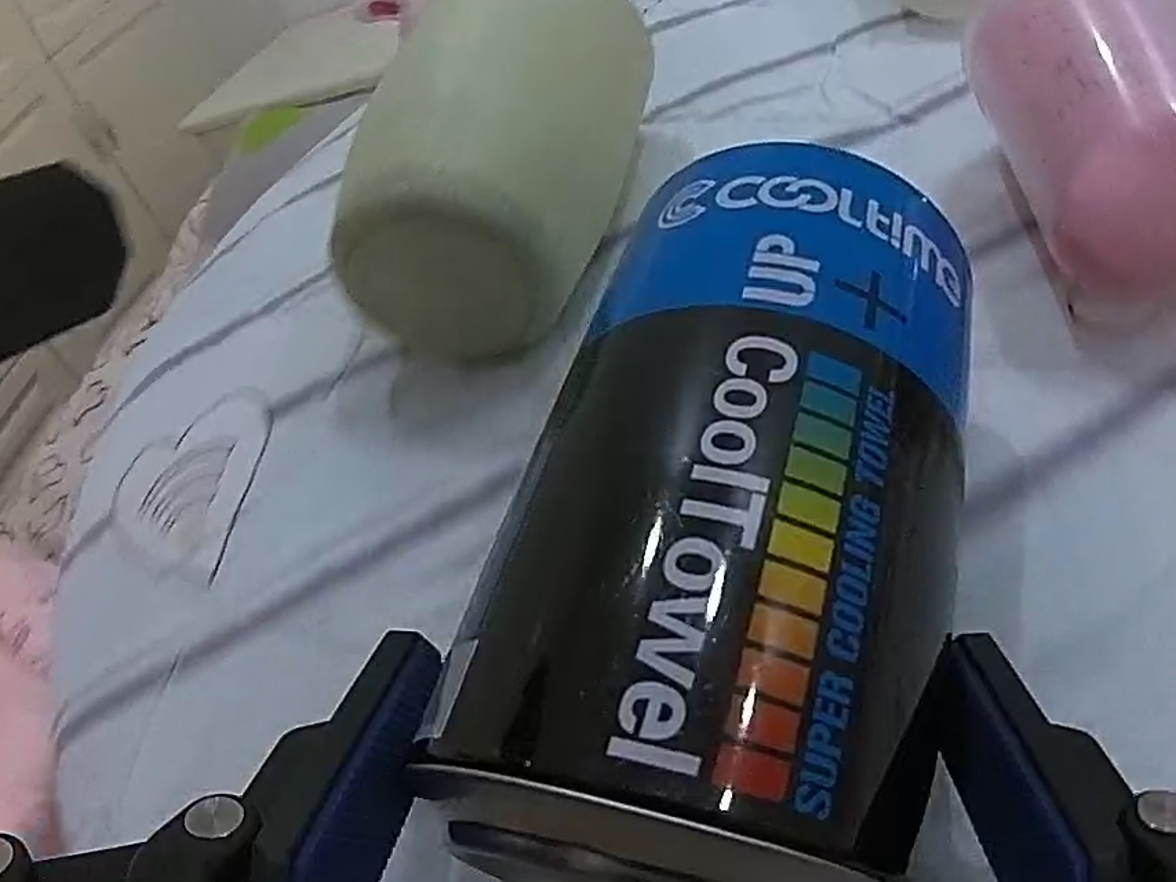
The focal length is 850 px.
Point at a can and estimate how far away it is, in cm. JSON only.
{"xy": [672, 726], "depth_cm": 8.0}
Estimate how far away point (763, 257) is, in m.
0.115
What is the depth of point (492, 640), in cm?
9.2
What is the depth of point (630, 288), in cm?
12.2
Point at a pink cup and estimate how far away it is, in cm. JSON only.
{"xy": [1100, 73], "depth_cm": 14.8}
